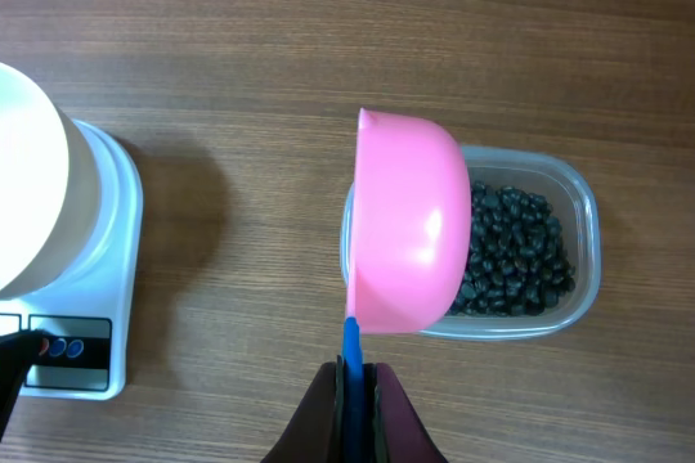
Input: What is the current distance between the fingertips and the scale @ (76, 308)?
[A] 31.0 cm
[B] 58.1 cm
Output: A
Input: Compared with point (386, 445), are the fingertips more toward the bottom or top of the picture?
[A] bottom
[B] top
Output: B
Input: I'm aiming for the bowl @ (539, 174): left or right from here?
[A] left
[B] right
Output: B
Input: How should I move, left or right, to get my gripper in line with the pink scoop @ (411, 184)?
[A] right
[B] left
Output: A
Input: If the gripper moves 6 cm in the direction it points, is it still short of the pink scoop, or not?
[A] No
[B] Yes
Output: A
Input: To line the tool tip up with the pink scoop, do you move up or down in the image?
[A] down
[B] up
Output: B
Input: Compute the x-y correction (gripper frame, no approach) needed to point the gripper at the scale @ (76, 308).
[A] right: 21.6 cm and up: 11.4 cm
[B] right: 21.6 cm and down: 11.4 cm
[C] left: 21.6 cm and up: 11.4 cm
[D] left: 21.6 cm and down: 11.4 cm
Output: D
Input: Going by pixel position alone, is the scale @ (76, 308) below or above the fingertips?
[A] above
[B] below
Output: A
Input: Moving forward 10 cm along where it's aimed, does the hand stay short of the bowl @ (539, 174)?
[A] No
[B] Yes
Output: B
